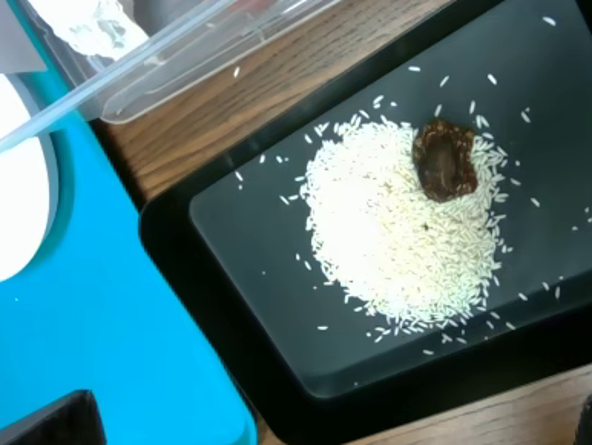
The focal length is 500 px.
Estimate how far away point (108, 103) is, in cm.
30.2
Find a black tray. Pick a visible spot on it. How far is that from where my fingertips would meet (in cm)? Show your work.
Where the fingertips would meet: pixel (335, 420), depth: about 9.5 cm
Black tray: pixel (335, 385), depth: about 34.2 cm
Forward = object depth - fingertip depth = 34.2 - 9.5 = 24.7 cm
Right of the fingertips: about 0.0 cm
Down from the fingertips: about 6.7 cm
Total distance = sqrt(forward^2 + right^2 + down^2) = sqrt(24.7^2 + 0.0^2 + 6.7^2) = 25.6 cm
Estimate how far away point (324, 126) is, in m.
0.280
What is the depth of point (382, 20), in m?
0.257
